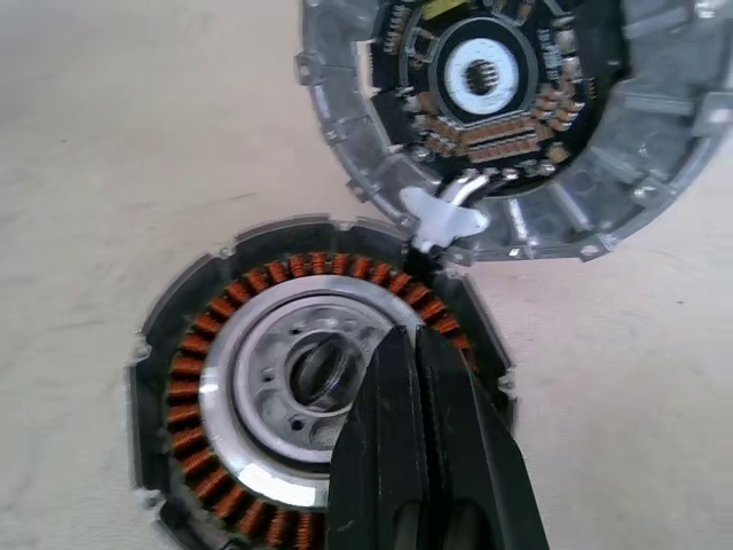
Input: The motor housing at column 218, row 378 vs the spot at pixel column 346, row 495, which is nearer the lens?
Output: The spot at pixel column 346, row 495
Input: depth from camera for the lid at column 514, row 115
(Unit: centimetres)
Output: 10.0cm
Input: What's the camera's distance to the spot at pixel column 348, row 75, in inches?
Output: 4.5in
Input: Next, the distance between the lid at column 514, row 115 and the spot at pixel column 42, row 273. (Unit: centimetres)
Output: 15.0cm
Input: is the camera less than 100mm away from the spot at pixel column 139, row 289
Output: Nope
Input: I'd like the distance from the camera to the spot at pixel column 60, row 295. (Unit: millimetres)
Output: 143mm
